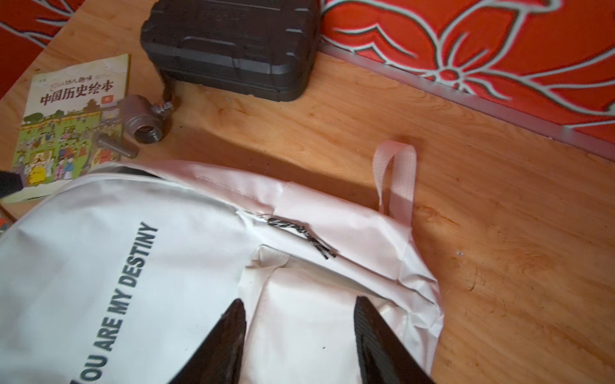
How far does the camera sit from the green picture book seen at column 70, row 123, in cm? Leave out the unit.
36.5
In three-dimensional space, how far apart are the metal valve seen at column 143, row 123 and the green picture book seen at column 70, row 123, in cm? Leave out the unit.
18.2
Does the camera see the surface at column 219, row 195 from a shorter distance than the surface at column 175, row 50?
Yes
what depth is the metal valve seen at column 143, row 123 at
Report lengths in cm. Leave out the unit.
30.3
